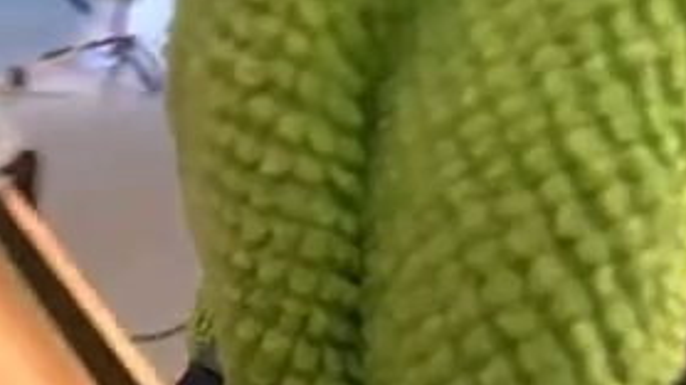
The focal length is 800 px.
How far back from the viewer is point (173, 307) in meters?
1.892

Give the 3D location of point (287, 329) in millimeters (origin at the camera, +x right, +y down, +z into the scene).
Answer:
(-5, 12, 70)

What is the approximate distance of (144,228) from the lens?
2.094m

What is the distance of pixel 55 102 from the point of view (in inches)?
95.88

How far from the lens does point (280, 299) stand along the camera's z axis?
0.070 meters

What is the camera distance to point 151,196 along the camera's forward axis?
2213 millimetres

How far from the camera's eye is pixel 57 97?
8.094 ft

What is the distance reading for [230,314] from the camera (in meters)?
0.071

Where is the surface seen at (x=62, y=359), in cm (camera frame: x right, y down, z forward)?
(-21.2, 12.6, 58.8)

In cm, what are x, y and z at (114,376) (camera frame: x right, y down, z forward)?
(-16.9, 13.6, 58.1)

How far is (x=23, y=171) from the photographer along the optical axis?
714 mm

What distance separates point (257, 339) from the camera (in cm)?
7.0
